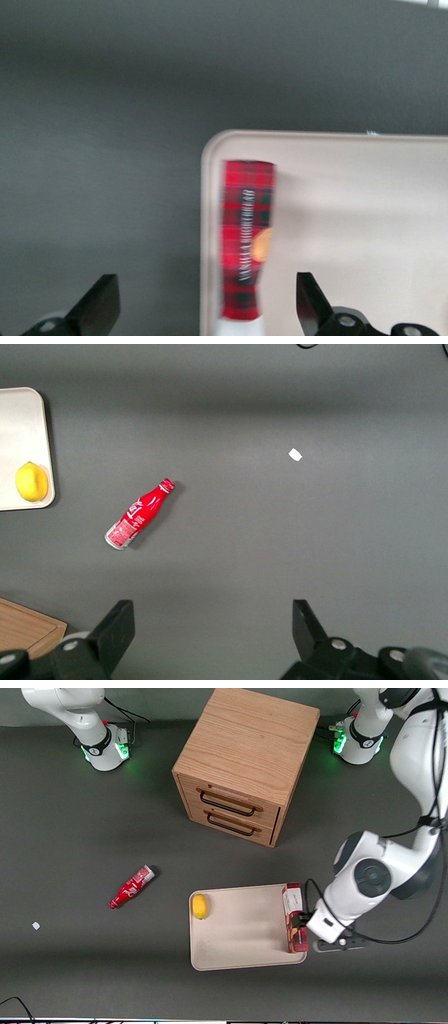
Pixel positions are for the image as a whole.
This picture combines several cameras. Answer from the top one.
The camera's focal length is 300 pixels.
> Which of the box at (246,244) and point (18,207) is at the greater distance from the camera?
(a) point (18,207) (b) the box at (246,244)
(a) point (18,207)
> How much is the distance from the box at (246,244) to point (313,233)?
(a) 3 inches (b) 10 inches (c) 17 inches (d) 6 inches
(d) 6 inches
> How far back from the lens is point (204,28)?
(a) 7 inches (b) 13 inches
(b) 13 inches
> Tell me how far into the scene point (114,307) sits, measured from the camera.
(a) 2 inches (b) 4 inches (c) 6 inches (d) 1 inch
(c) 6 inches
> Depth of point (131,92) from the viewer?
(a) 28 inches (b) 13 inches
(b) 13 inches
